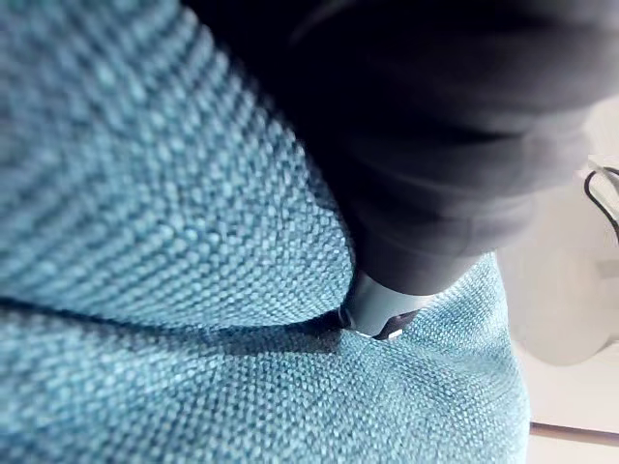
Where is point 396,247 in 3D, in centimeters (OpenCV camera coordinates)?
(2.0, 0.2, 7.4)

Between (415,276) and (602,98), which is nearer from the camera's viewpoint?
(602,98)

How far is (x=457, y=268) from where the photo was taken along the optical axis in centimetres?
7.9

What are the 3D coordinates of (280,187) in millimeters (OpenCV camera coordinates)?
(-8, -11, 61)

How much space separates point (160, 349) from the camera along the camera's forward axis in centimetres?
7.1

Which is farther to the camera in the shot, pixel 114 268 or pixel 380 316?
pixel 380 316

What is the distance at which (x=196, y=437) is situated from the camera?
2.67 inches

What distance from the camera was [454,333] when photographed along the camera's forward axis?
0.103 meters

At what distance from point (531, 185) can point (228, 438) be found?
0.291ft

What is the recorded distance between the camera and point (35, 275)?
0.183 ft

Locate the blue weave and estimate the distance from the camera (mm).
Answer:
(193, 289), 66 mm

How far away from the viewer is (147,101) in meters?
0.047

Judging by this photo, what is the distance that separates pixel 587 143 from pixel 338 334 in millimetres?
71

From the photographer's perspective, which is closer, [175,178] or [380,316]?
[175,178]

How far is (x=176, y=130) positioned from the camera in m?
0.051

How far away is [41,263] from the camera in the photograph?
0.055m

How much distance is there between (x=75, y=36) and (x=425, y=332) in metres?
0.116

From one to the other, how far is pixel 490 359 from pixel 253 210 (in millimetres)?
94
